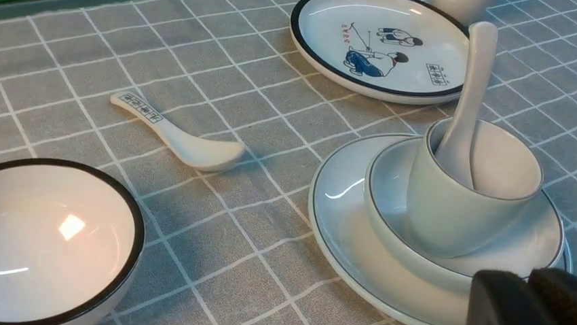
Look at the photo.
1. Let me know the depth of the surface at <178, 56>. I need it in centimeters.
54.1cm
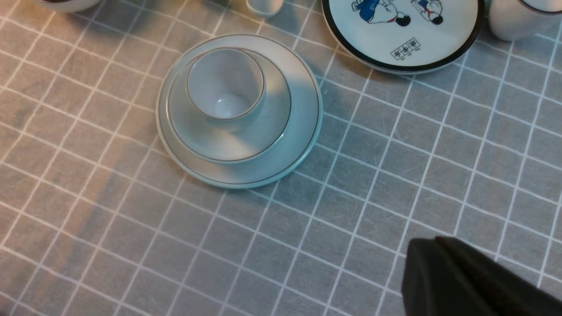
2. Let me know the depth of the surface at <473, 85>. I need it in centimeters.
46.7cm
